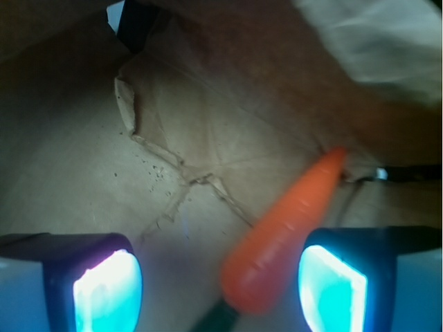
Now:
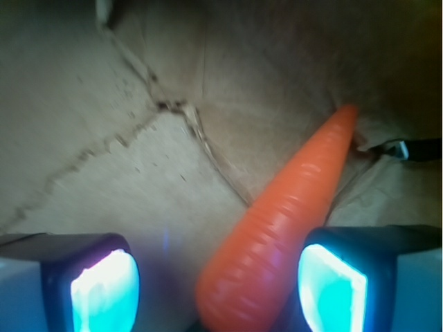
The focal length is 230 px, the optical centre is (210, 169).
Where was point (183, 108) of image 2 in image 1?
[209, 179]
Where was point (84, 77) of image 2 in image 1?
[118, 172]
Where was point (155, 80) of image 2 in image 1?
[182, 163]
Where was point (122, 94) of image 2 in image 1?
[155, 178]
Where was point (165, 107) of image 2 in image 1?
[194, 180]
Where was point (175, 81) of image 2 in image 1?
[196, 158]
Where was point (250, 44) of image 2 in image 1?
[243, 109]
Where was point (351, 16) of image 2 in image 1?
[324, 85]
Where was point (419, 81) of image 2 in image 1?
[384, 132]
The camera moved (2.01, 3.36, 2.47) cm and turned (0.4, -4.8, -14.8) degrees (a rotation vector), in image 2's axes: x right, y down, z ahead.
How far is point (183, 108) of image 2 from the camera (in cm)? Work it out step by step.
In image 1: (209, 179)
Lens distortion: small
Without the rotation = (209, 179) rotated by (-0.4, 4.8, 14.8) degrees = (225, 183)
Disparity in y = 183 - 108 = 75 px
Pixels from centre = 183 - 169 = 14 px
Depth = (focal length * move down - pixels from centre * move ahead) / disparity = (230 * 3.36 - 14 * 2.47) / 75 = (772.8 - 34.58) / 75 = 738.22 / 75 = 9.8 cm
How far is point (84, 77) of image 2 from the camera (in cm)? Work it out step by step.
In image 1: (118, 172)
Lens distortion: too large to triangulate
Estimated depth ≈ 10.2 cm
